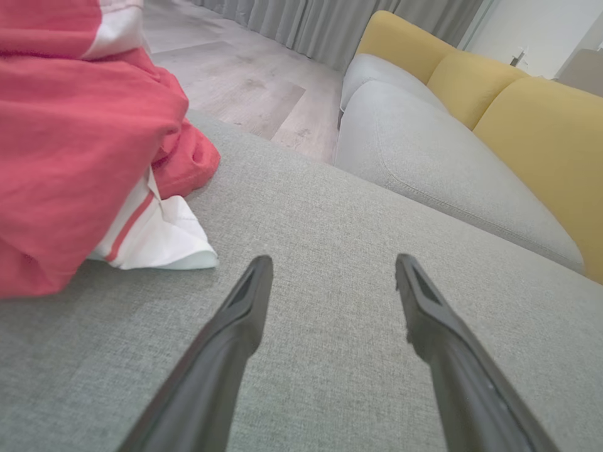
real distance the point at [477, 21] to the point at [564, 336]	3.61 metres.
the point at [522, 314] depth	0.26 metres.
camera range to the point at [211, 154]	0.28 metres.
